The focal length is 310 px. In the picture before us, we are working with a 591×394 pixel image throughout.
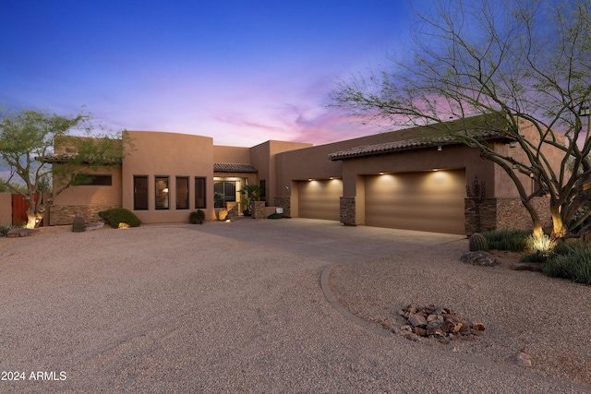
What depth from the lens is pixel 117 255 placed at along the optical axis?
8.72 m

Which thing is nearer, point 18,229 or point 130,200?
point 18,229

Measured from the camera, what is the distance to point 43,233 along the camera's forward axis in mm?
13062

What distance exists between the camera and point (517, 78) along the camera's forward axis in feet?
24.2

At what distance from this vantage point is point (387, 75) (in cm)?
812

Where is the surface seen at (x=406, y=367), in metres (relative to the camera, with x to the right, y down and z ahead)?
(1.05, 1.61, 2.92)

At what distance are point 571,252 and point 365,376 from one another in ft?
20.0

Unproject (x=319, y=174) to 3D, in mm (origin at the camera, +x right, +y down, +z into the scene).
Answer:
(1431, -1347, 18859)

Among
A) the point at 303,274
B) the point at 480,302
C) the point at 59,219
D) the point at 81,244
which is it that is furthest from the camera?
the point at 59,219

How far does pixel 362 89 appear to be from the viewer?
8.22m

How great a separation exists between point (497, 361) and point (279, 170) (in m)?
19.6

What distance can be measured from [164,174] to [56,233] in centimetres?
596

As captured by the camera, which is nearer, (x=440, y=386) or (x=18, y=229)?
(x=440, y=386)

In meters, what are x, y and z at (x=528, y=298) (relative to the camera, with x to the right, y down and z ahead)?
(3.50, 1.53, 4.66)

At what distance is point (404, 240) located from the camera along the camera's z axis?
11.1 m

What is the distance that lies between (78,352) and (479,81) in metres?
8.79

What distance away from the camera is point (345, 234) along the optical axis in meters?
12.7

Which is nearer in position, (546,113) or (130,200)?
(546,113)

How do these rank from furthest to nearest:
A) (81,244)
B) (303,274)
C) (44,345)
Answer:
(81,244)
(303,274)
(44,345)

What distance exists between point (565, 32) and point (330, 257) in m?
7.06

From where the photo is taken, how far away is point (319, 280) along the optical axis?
593 cm

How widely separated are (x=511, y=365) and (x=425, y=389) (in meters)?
1.08

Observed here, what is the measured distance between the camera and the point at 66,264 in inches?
302
